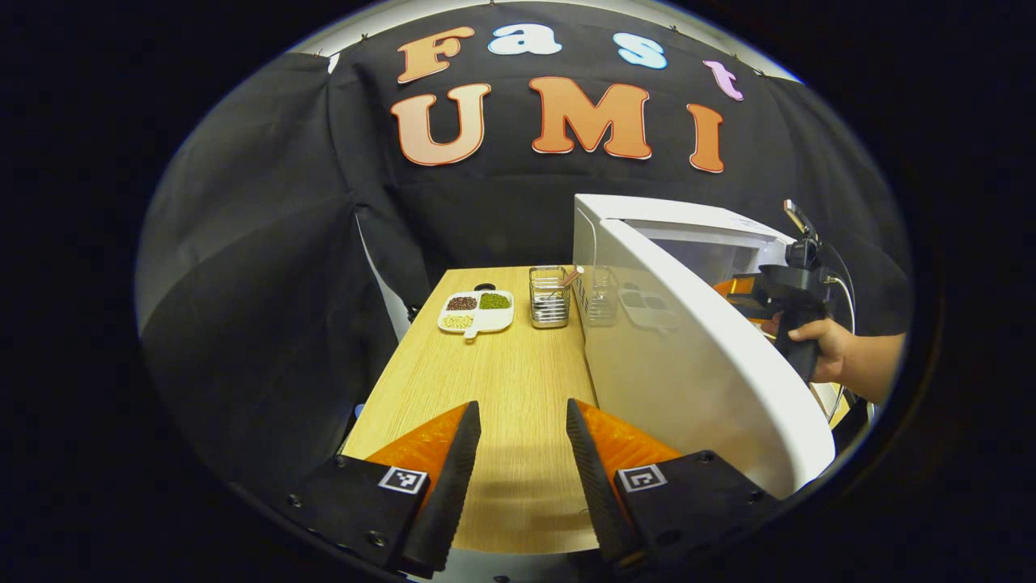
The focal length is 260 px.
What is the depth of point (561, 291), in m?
0.498
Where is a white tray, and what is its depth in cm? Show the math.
Pixel: (490, 321)
Opposite edges: (437, 318), (513, 311)
Size in pixels = sqrt((513 - 437)**2 + (318 - 311)**2) = 76 px
Physical size ~ 16.1 cm
Distance = focal length * physical size / size in pixels = 260 * 16.1 / 76 = 55.1 cm
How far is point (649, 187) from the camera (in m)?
0.676
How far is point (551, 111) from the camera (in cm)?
55.2
